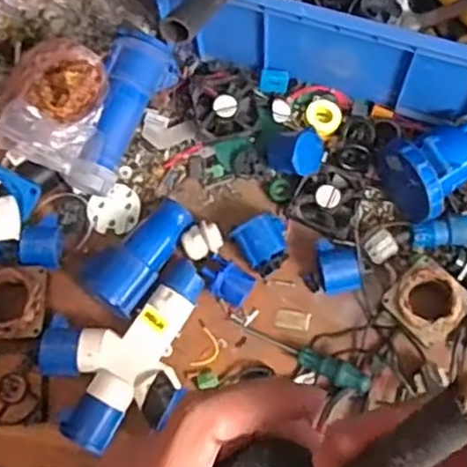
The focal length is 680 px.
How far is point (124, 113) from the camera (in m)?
0.81
